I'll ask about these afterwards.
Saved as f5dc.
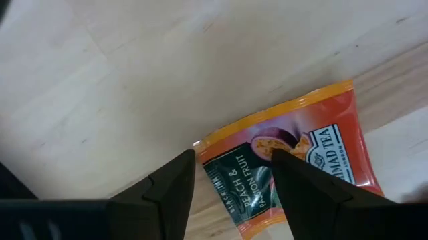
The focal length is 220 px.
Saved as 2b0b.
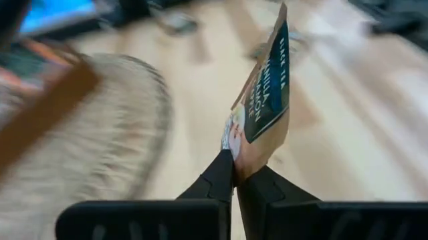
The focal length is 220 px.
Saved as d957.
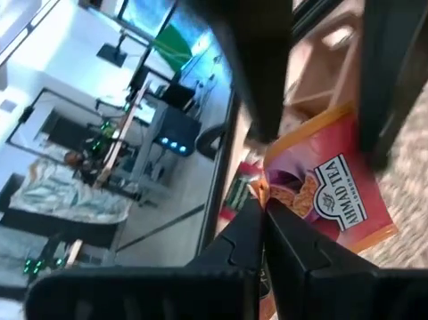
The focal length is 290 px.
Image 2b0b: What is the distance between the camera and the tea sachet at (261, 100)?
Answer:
I'd say 7.9 cm.
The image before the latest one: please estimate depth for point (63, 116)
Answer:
That's 28.5 cm.
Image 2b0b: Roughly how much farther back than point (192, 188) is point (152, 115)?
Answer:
Estimated 19.7 cm.
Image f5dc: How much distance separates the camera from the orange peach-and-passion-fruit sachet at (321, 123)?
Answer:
I'd estimate 9.8 cm.
